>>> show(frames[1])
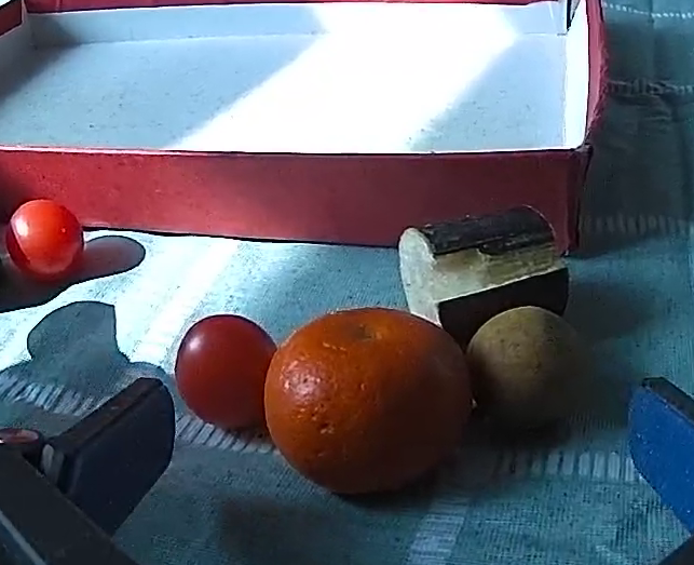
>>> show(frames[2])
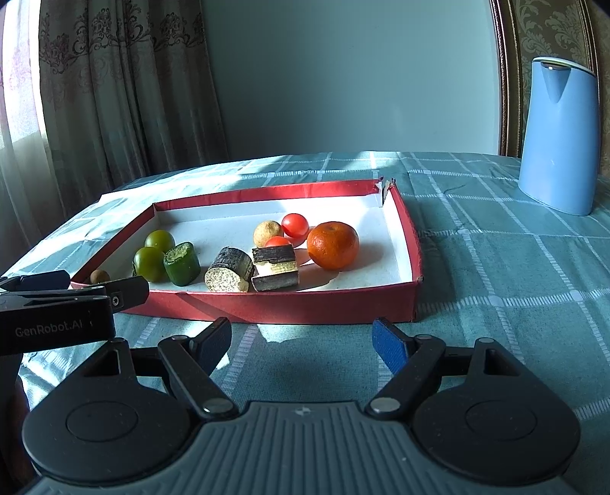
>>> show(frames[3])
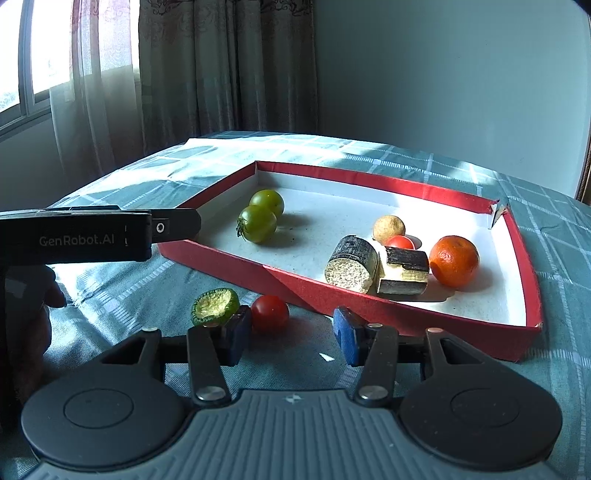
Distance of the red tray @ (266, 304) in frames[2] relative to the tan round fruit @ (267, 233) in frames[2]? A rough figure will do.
Roughly 10 centimeters.
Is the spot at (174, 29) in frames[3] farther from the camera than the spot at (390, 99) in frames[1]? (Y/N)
Y.
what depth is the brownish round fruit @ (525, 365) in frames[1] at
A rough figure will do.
Roughly 17 centimeters.
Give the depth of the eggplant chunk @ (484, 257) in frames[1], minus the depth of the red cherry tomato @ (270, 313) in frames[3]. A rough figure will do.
3 centimeters.
